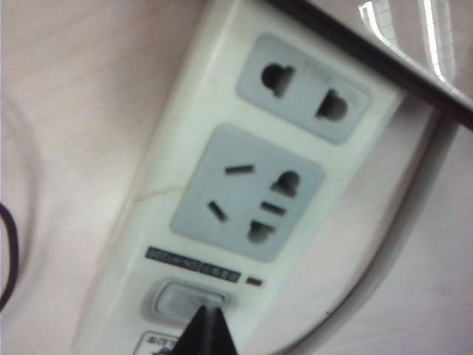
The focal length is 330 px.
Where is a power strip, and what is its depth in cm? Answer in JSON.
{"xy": [273, 118], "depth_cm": 8.6}
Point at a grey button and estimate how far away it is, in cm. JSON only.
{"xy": [179, 299], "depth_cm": 10.3}
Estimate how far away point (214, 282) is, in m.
0.103
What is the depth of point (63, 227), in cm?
12.6
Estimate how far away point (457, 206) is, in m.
0.152
